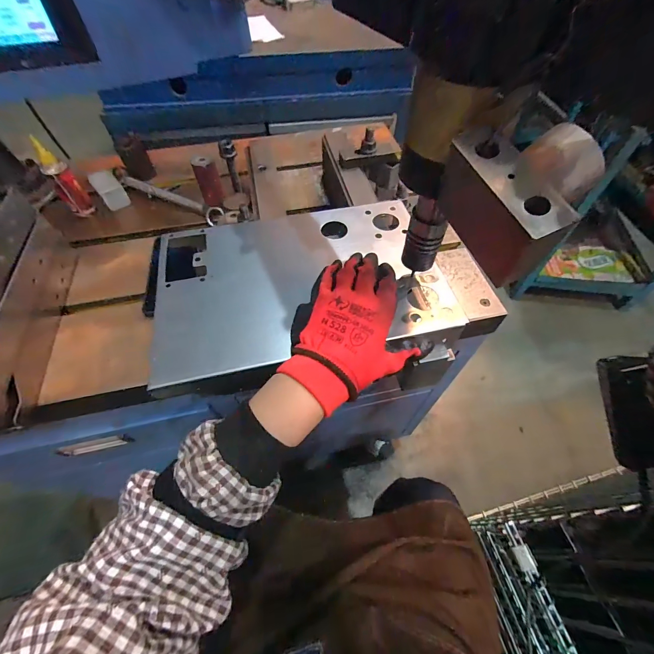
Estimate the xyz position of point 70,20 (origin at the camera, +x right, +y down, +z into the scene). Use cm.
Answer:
(-38.6, -46.1, 47.7)

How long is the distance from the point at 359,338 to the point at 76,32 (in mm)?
666

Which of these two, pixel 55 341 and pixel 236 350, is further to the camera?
pixel 55 341

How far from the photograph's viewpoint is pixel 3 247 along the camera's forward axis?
396 millimetres

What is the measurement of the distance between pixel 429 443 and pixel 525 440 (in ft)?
1.14

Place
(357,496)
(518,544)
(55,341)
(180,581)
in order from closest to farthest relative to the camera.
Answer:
(180,581) < (55,341) < (518,544) < (357,496)

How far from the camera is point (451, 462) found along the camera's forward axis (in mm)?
1077

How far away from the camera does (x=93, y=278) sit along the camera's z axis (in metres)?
0.53

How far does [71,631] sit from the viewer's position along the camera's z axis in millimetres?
170

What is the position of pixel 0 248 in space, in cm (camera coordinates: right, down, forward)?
(-40.2, -9.7, 39.0)

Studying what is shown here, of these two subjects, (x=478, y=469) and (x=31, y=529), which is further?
(x=31, y=529)

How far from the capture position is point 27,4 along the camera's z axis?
0.47m

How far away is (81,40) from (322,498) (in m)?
1.23

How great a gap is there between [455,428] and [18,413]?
3.729 ft

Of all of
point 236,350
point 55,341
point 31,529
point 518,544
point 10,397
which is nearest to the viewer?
point 236,350

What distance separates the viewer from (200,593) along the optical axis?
22.1 cm

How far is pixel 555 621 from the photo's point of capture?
501 mm

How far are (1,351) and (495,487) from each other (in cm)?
124.7

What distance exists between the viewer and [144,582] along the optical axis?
0.21 meters

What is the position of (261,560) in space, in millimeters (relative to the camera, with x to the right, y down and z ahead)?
(-95, 342, 463)

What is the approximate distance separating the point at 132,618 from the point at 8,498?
1.59 metres

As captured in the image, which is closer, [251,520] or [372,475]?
[251,520]

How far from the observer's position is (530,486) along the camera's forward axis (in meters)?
1.02
